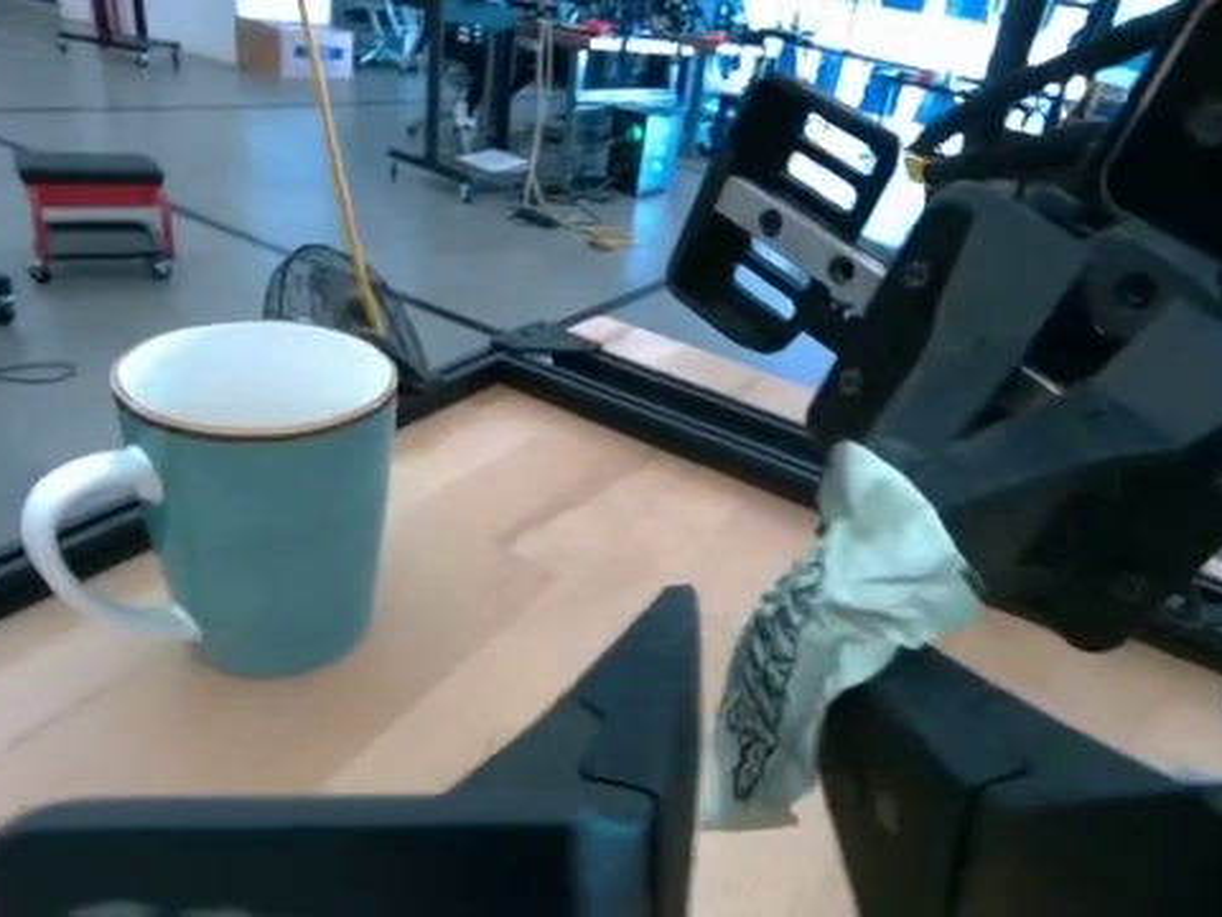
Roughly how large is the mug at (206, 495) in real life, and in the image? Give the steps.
Physical size ≈ 12.0 cm
Opposite edges: (187, 640), (229, 325)
Size in the image = √((229 − 187)² + (640 − 325)²) = 318 px
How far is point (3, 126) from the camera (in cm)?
374.1
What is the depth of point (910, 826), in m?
0.070
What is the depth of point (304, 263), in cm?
158.5
